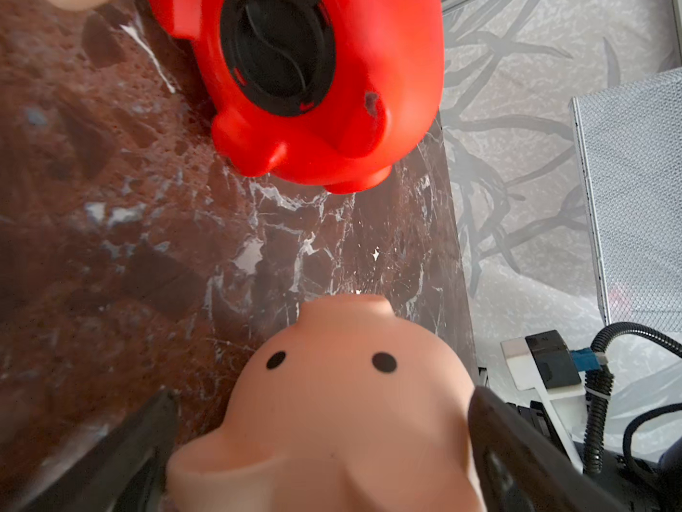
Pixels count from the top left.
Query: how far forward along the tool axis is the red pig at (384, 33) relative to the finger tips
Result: approx. 0.052 m
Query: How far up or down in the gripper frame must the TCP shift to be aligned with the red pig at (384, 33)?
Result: up 0.091 m
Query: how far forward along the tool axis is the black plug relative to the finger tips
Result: approx. 0.063 m
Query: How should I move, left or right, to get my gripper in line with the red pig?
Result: right
